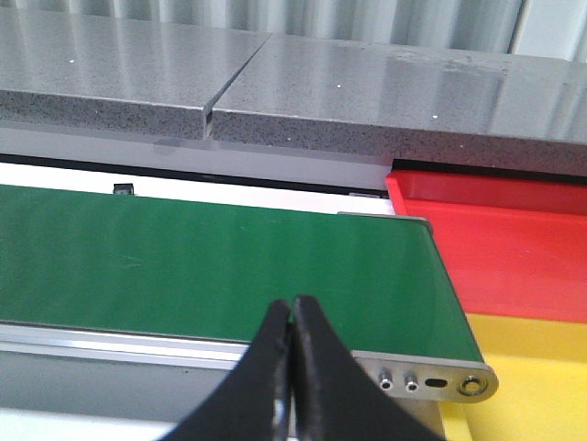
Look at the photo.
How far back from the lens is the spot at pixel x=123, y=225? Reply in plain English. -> The spot at pixel x=123, y=225 sits 33.8 cm from the camera.
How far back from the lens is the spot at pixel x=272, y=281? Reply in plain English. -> The spot at pixel x=272, y=281 sits 29.4 cm from the camera.
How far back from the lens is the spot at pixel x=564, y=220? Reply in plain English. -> The spot at pixel x=564, y=220 sits 53.8 cm from the camera.
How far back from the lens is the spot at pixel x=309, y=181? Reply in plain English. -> The spot at pixel x=309, y=181 sits 56.9 cm from the camera.
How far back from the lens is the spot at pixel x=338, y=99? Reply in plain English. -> The spot at pixel x=338, y=99 sits 58.7 cm from the camera.
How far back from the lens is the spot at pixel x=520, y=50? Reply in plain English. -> The spot at pixel x=520, y=50 sits 99.9 cm from the camera.
